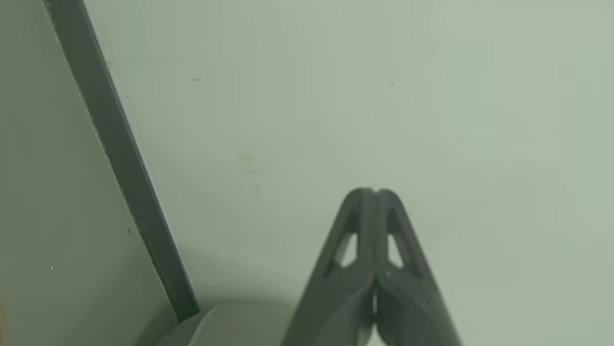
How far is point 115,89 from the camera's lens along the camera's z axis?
669mm

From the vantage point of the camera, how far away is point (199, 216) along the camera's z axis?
721 mm

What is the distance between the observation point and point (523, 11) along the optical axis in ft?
1.57

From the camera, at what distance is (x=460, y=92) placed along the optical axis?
0.53 meters

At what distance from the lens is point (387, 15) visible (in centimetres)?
52.0

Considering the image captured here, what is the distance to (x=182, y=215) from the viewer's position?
728 millimetres

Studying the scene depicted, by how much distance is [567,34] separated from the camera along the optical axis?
1.561 ft

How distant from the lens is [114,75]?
658mm
